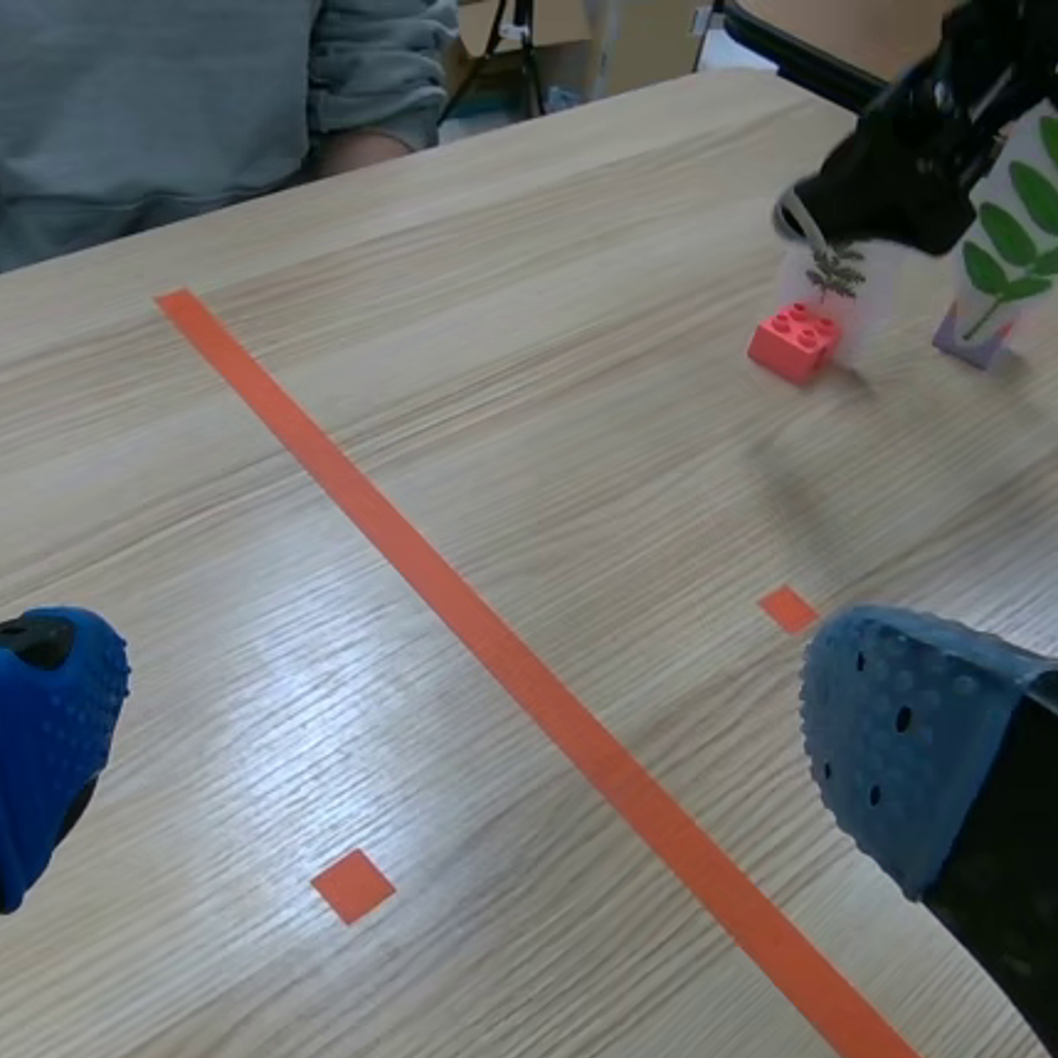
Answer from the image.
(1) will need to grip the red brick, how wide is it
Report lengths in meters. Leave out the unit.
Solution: 0.039
